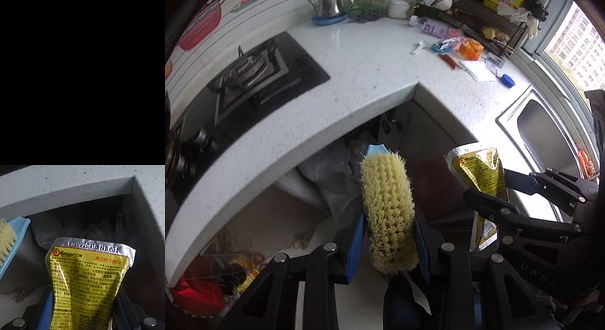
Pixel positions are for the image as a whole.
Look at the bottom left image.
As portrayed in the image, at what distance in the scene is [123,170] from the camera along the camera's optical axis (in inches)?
10.89

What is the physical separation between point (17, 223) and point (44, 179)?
0.163 meters

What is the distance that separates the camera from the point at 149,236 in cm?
26.4

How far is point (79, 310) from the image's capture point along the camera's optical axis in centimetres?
11.0

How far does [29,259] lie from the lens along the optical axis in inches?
24.43

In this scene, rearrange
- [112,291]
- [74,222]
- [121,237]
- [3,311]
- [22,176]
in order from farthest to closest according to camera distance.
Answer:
[3,311] → [74,222] → [121,237] → [22,176] → [112,291]

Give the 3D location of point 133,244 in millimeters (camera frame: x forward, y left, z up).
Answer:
(457, -144, 9)

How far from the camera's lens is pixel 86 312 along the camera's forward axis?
10.8 cm

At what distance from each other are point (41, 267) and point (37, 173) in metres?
0.508

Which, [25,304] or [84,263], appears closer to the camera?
[84,263]

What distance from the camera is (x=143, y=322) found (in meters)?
0.075

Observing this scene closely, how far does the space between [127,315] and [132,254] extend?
48 mm

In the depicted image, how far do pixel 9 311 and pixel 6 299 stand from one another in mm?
85

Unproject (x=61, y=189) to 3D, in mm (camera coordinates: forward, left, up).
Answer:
(277, 36, 100)

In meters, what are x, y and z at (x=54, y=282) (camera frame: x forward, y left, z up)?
(0.114, 0.019, -0.025)

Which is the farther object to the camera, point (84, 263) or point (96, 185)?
point (96, 185)

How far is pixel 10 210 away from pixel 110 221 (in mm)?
486

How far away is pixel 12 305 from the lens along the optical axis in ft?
3.231

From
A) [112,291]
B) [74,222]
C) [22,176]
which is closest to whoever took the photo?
[112,291]

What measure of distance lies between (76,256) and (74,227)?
528 millimetres

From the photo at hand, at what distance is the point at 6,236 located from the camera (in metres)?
0.140

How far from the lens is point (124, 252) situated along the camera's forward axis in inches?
4.41

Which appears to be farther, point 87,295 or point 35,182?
point 35,182
